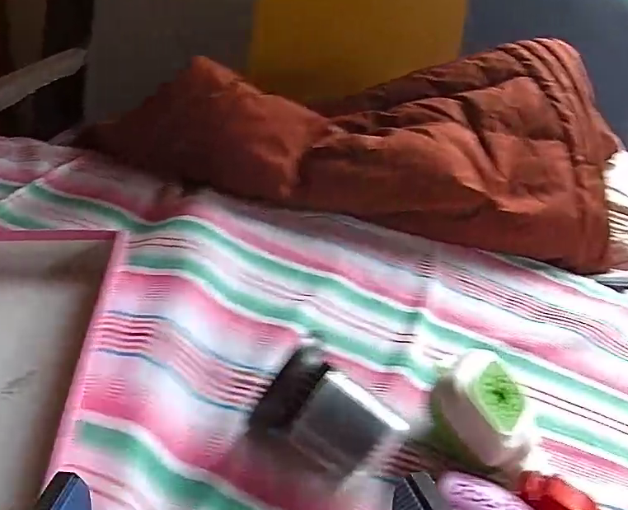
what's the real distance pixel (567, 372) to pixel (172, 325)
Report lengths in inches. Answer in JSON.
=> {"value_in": 10.8}
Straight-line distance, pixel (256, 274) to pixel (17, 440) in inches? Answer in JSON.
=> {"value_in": 7.6}
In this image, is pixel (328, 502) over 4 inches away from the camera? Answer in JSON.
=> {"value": true}
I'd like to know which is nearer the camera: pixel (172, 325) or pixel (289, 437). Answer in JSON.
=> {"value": "pixel (289, 437)"}
